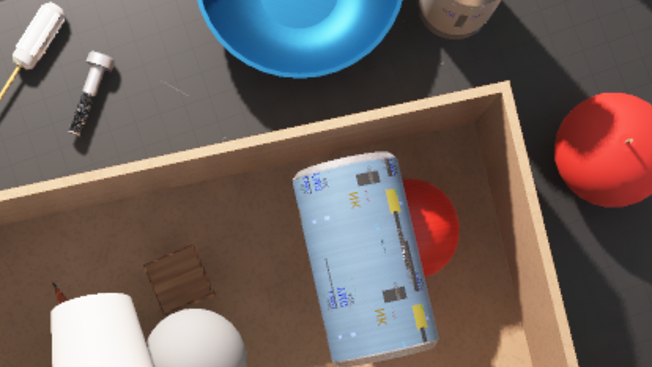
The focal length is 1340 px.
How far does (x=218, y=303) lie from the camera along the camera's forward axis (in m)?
0.92

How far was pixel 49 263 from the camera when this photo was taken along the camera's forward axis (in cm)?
91.5

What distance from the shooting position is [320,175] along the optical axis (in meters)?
0.80

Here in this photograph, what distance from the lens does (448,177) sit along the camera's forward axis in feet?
3.05

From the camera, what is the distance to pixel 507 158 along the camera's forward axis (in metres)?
0.85

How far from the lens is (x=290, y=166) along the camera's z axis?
928mm

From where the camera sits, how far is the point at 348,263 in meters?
0.79

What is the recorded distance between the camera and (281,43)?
3.065ft

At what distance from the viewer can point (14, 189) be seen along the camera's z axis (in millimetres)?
803
